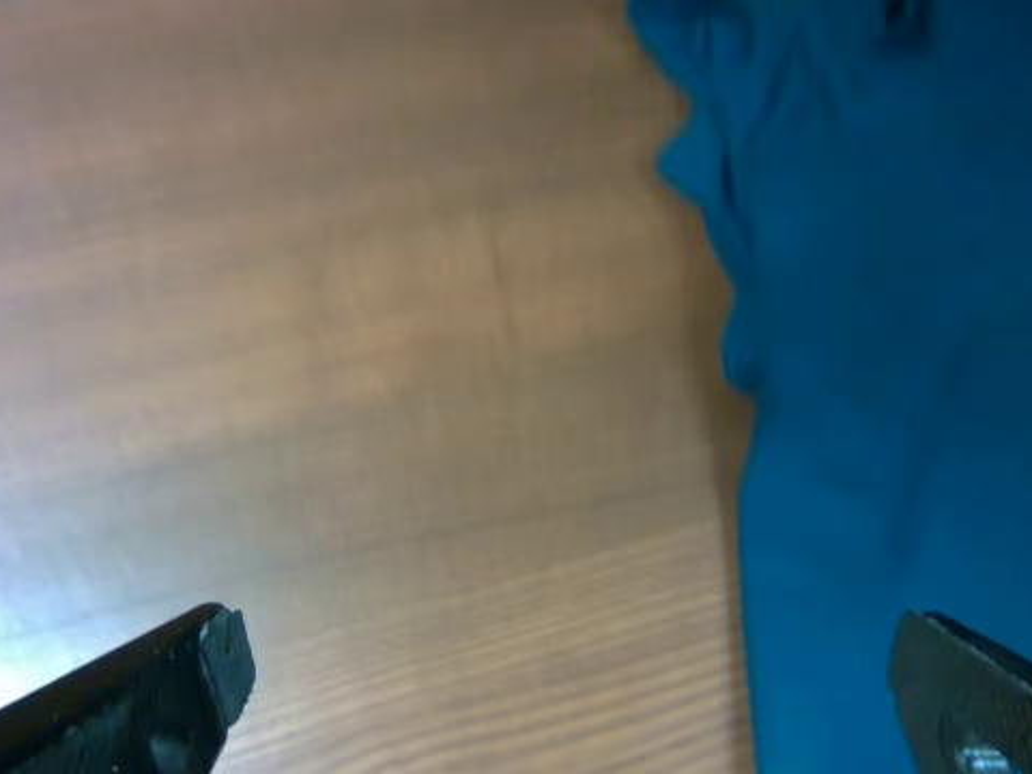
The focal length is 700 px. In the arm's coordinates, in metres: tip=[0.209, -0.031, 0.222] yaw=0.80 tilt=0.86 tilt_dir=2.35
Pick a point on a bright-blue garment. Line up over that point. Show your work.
Bright-blue garment: pixel (966, 164)
Going straight down, the gripper lands at: (557, 687)
Error right in the image ≈ 0.242 m
Error up in the image ≈ 0.293 m
Image right, in the arm's axes = (cos(yaw), sin(yaw)) = (cos(0.80), sin(0.80)) = (0.697, 0.717)
Image up, in the arm's axes = (-sin(yaw), cos(yaw)) = (-0.717, 0.697)
Move = error right × image right + error up × image up = 0.242 × (0.697, 0.717) + 0.293 × (-0.717, 0.697) = (-0.041, 0.378) m
New position = tip + move = (0.209, -0.031) + (-0.041, 0.378) = (0.168, 0.347) m
Distance to move = √((-0.041)² + 0.378²) = 0.380 m
Lined up before the move (within 0.02 m)? 0.380 ≥ 0.02, so no
